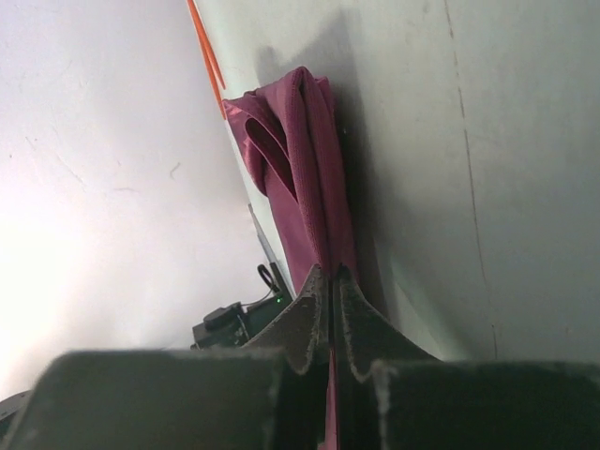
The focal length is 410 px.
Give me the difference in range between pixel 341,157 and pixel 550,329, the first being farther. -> Close to 2.8 in.
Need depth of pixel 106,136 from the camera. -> Around 28.9 in.
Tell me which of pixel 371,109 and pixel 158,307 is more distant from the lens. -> Pixel 158,307 sits farther back.
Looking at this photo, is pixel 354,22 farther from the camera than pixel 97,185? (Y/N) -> N
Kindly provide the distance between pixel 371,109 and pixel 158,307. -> About 35.4 in, straight-line.
